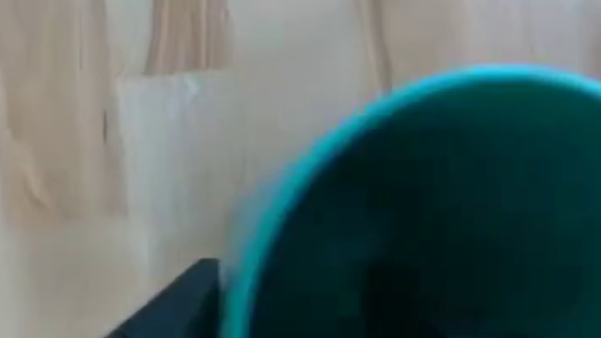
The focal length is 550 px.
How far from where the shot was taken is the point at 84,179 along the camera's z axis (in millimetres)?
188

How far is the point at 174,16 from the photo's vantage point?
0.652ft

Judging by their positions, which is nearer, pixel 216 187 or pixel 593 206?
pixel 593 206

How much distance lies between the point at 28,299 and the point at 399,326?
0.477 ft

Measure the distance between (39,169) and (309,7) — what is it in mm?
113

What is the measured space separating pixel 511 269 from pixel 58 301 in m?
0.145

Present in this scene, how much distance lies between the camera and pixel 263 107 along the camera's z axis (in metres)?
0.202

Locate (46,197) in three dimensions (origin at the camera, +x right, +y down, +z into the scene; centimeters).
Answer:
(-8.8, 1.0, 18.5)

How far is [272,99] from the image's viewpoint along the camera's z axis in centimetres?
20.3

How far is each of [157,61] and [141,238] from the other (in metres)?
0.063

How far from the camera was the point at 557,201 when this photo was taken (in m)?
0.106

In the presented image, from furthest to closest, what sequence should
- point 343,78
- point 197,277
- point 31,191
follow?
1. point 343,78
2. point 31,191
3. point 197,277

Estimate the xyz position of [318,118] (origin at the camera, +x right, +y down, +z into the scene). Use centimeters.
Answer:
(0.6, -1.9, 20.5)

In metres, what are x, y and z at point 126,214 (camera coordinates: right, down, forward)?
(-0.061, 0.016, 0.189)

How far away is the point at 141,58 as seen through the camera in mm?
195

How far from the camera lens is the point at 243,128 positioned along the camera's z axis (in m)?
0.200

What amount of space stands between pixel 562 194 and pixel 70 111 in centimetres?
15.6

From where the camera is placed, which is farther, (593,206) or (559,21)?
(559,21)

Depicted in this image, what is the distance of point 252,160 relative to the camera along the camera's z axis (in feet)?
0.654

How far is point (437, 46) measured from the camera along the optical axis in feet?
0.709

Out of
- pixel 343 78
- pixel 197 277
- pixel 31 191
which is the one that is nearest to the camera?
pixel 197 277

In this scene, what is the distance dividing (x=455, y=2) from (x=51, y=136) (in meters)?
0.158

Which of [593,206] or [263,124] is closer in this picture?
[593,206]
